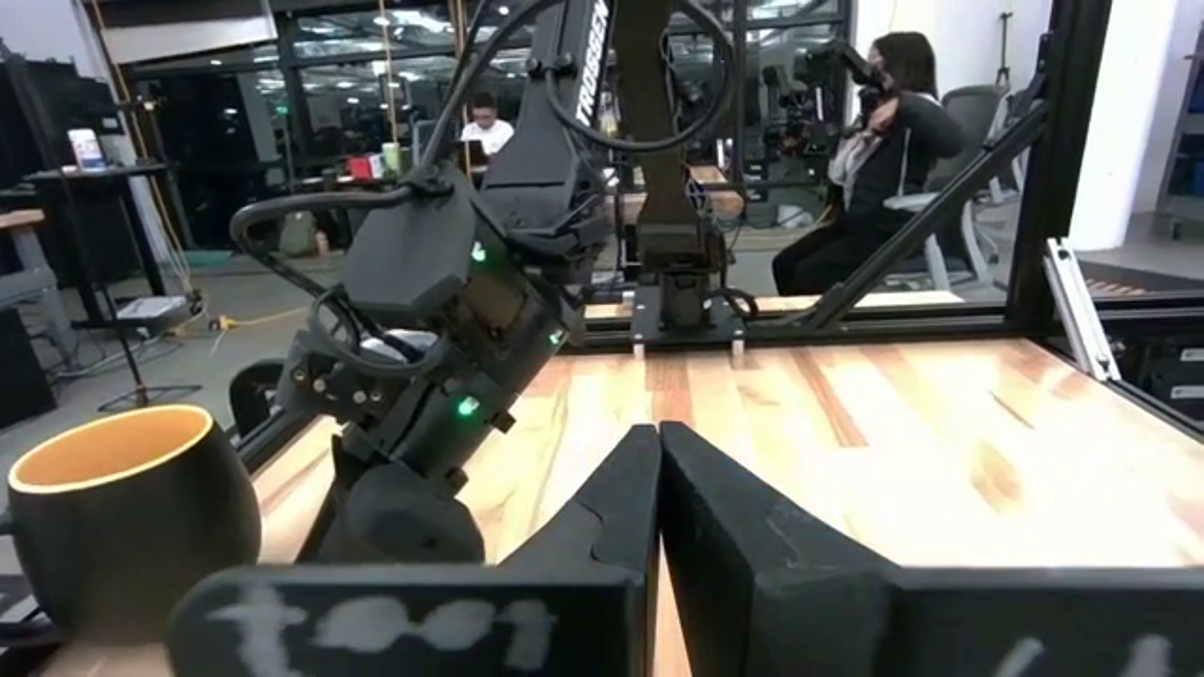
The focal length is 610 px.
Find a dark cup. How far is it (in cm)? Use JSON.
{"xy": [132, 518], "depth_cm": 28.9}
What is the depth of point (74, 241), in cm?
312.1
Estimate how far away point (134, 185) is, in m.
3.46
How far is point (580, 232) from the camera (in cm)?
32.3
